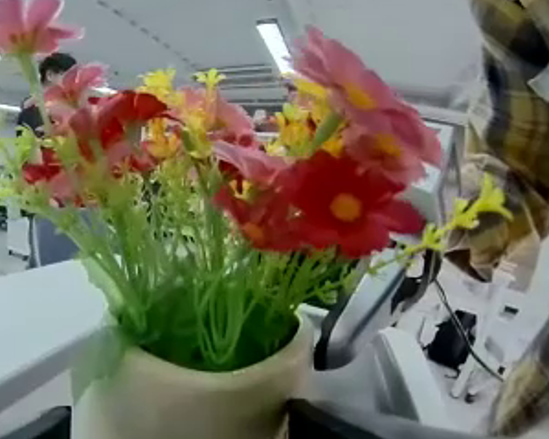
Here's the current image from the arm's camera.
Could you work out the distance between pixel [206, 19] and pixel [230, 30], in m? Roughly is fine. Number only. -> 0.34
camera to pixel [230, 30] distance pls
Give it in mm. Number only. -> 3139
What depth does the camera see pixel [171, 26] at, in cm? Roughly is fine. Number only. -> 296
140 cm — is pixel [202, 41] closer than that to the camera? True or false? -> False.
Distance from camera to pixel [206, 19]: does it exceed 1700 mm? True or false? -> True.
